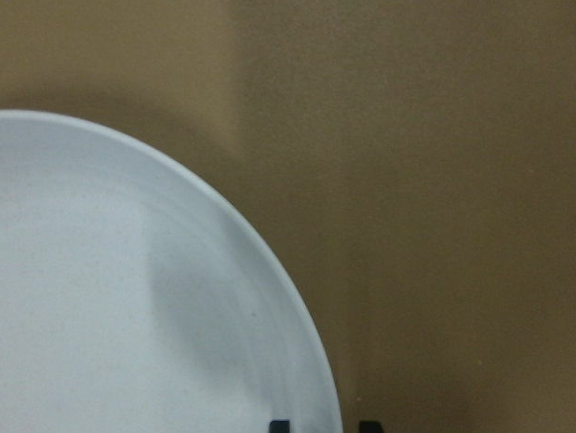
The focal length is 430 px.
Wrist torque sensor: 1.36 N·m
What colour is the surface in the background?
The surface is brown.
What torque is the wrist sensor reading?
The wrist torque sensor reads 1.36 N·m.
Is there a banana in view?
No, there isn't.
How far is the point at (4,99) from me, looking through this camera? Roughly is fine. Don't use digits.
Eighteen centimetres.
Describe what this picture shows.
Part of a round, pale dish with a raised rim sits on a plain brown surface, with two small dark tips at the bottom edge of the view.
